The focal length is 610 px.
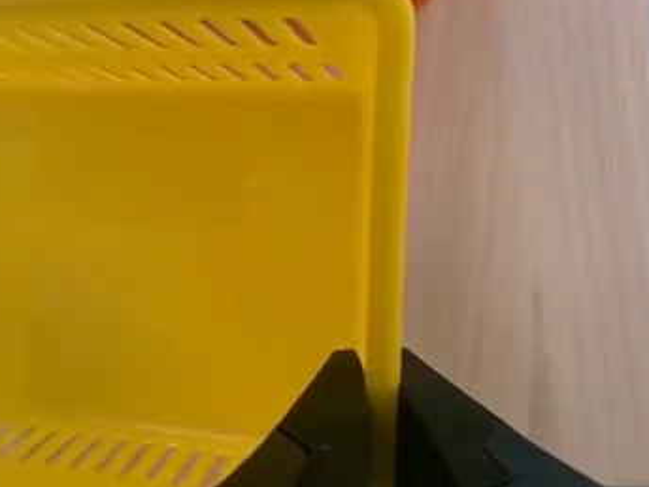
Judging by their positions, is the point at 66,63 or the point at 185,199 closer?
the point at 66,63

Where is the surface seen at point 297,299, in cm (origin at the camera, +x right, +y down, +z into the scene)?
(-0.7, 1.5, 16.4)

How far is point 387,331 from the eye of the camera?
0.09 metres

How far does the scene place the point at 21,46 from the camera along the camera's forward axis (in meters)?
0.13

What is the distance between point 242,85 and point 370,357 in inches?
3.74

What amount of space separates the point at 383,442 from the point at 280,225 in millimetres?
86

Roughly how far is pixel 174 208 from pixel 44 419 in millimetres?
79

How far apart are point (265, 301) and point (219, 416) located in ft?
0.12

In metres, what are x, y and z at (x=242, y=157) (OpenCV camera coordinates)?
(-0.022, -0.023, 0.165)

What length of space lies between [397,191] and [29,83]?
5.21 inches

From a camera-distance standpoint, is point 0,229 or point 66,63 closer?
point 66,63

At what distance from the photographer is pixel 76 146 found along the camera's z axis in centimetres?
17.6

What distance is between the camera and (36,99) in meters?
0.18

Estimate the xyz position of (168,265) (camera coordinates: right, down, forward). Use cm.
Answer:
(-4.4, 0.6, 17.2)

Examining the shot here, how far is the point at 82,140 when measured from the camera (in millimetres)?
175

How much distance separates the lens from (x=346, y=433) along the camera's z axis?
0.237 ft

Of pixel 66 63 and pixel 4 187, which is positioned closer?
pixel 66 63

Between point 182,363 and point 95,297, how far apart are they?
0.108 ft

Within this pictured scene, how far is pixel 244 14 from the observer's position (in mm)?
98

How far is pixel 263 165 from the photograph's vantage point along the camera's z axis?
163 millimetres

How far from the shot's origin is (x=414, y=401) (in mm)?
83
